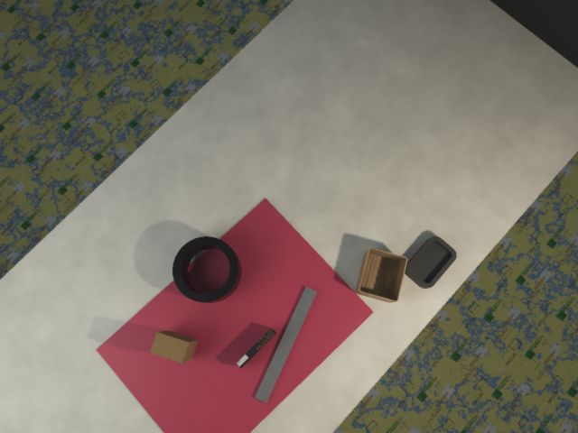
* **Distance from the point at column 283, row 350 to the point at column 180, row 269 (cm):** 20.7 centimeters
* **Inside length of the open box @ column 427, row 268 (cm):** 6.6 centimeters
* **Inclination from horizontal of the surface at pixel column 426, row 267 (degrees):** 0°
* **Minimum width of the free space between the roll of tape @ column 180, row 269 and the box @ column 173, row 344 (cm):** 5.8 centimeters
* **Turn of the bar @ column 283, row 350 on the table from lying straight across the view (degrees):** 65°
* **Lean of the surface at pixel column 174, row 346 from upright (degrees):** 90°
